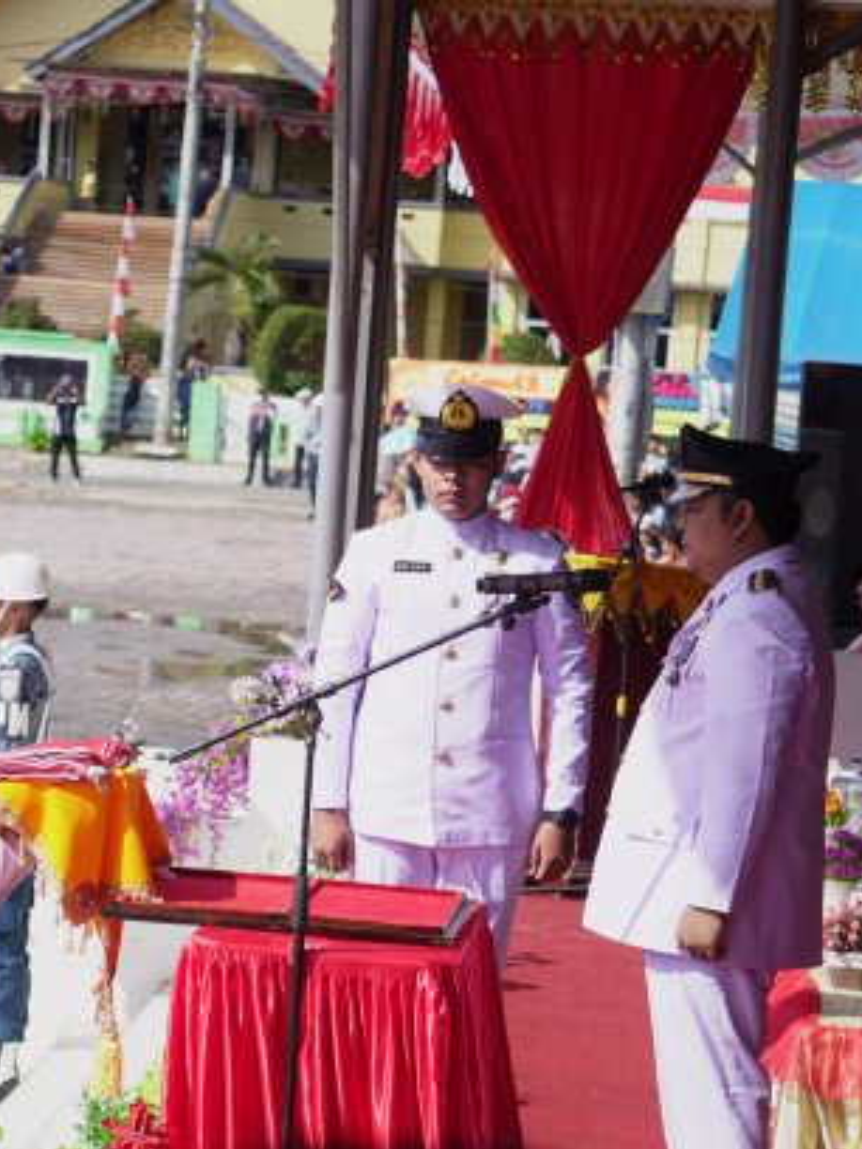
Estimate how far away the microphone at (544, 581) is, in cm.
502.3
